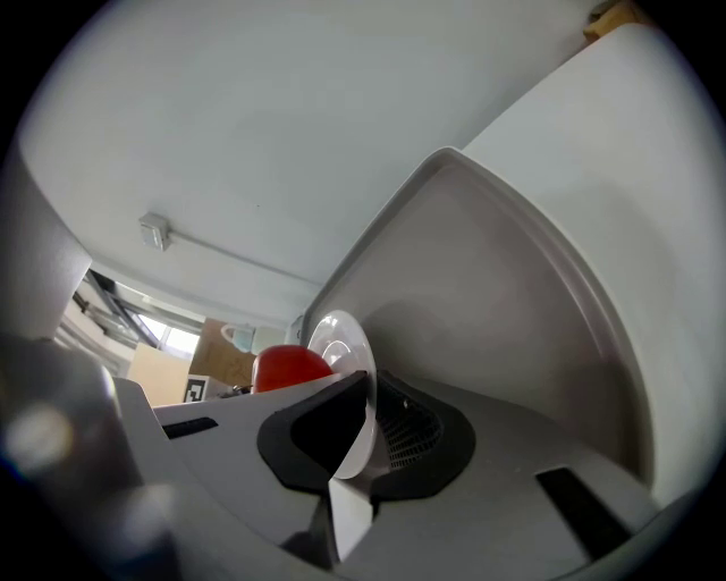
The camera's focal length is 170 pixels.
> Camera-to-spot at (x=412, y=345) range?
[a] 17.7 centimeters
[b] 12.1 centimeters
[b]
> Camera-to-spot at (x=260, y=166) range?
[a] 12.5 centimeters
[b] 24.0 centimeters
[c] 46.0 centimeters
[d] 88.2 centimeters
[b]
> Camera-to-spot at (x=331, y=185) range?
[a] 14.1 centimeters
[b] 60.7 centimeters
[c] 29.2 centimeters
[c]
> Camera-to-spot at (x=449, y=140) range?
[a] 10.3 centimeters
[b] 15.5 centimeters
[c] 6.8 centimeters
[d] 23.5 centimeters
[d]
> Camera-to-spot at (x=222, y=194) range?
[a] 25.9 centimeters
[b] 13.8 centimeters
[a]
> Camera-to-spot at (x=360, y=380) range?
[a] 4.3 centimeters
[b] 14.0 centimeters
[c] 6.4 centimeters
[d] 9.5 centimeters
[d]
